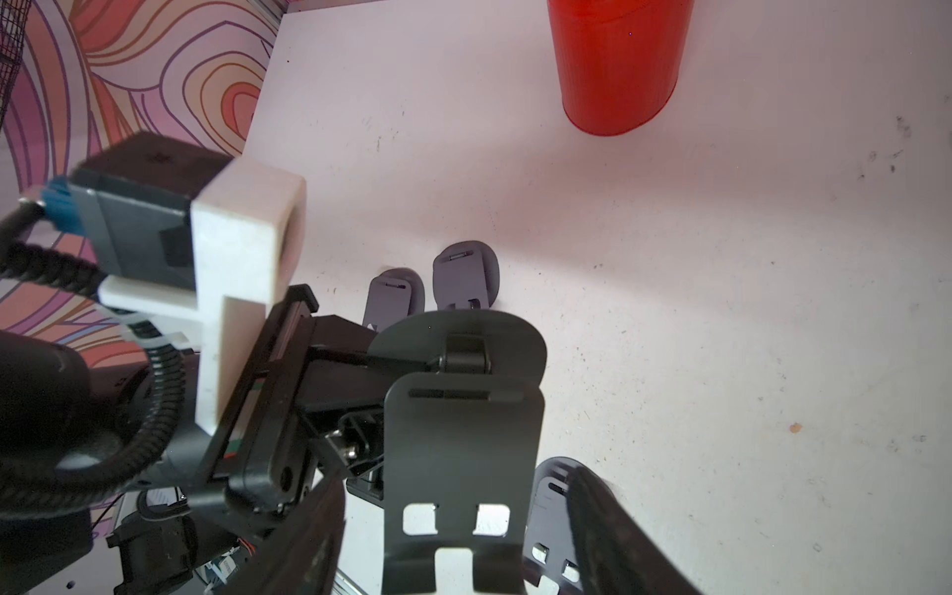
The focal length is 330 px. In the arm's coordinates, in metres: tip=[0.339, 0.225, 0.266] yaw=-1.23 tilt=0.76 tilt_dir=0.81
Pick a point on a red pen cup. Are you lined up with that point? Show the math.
Red pen cup: at (620, 40)
Where the gripper would land if it went straight down: (564, 405)
Error right in the image ≈ 0.064 m
Error up in the image ≈ 0.252 m
Image right, in the arm's axes = (cos(yaw), sin(yaw)) = (cos(-1.23), sin(-1.23)) = (0.334, -0.942)
Image up, in the arm's axes = (-sin(yaw), cos(yaw)) = (0.942, 0.334)
Move = error right × image right + error up × image up = 0.064 × (0.334, -0.942) + 0.252 × (0.942, 0.334) = (0.259, 0.024) m
New position = tip + move = (0.339, 0.225) + (0.259, 0.024) = (0.598, 0.249) m
Distance to move = √(0.259² + 0.024²) = 0.260 m
Lined up (within 0.02 m)? 0.260 ≥ 0.02, so no
